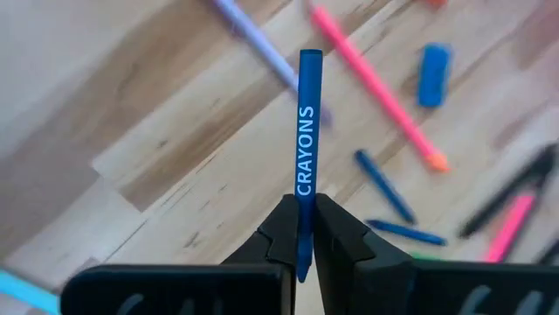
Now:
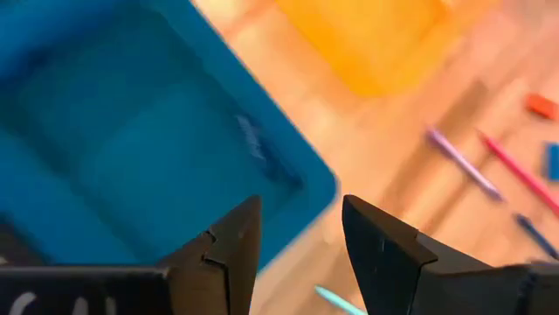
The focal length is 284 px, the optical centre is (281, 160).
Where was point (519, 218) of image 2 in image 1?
[357, 155]
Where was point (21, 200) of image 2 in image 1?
out of view
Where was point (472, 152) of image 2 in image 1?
[290, 35]
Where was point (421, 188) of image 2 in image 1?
[176, 83]
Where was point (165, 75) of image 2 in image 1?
out of view
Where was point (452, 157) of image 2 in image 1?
[245, 38]
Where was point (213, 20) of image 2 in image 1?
out of view
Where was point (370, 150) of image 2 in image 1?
out of view
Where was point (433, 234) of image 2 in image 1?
[195, 165]
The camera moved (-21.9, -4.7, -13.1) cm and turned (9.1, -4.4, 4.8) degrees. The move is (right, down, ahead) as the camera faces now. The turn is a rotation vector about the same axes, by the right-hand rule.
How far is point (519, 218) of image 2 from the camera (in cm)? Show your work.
Same point in image 1: (357, 155)
Lens distortion: small
With the camera's turn undone = (357, 155) rotated by (-9.1, 4.4, -4.8) degrees = (383, 193)
Parallax in x = 383 − 519 = -136 px
Pixels from centre = 383 − 281 = 102 px
Depth = (focal length × move right − pixels from centre × move ahead) / parallax = (284 × (-21.9) − 102 × (-13.1)) / (-136) = (-6219.6 − (-1336.2)) / (-136) = -4883.4 / (-136) = 35.9 cm
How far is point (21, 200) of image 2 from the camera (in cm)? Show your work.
Same point in image 1: out of view, so can't triangulate
Estimated depth ≈ 23.8 cm
